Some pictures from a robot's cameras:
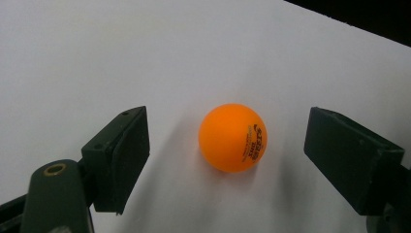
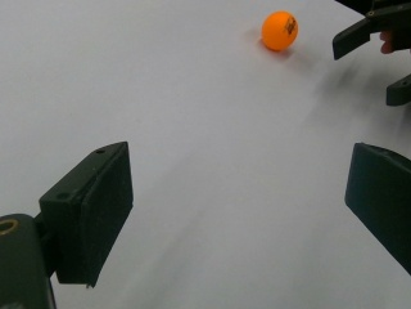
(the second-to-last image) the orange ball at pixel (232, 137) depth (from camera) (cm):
10.7
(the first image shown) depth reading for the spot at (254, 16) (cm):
21.6
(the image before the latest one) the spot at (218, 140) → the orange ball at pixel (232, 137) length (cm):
0.8
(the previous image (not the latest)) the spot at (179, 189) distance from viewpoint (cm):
12.4
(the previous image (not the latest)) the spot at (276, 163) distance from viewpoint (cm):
14.3
